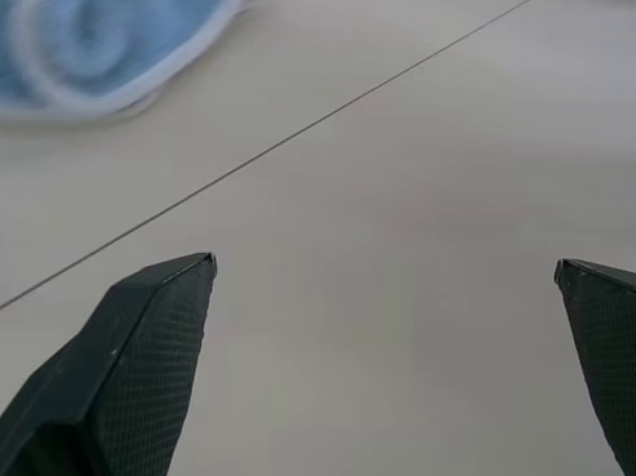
Does the spot at x=45, y=89 sit beyond the 0.1 m mark from the camera? Yes or no? Answer: yes
Quick one: the spot at x=146, y=312 nearer the lens than the spot at x=568, y=280? Yes or no? Answer: yes
Measured from the camera, is the spot at x=523, y=3 farther than the spot at x=369, y=105? Yes or no? Answer: yes
Give an estimate of the distance between the spot at x=57, y=29 and the spot at x=87, y=132. Answer: 0.042 m
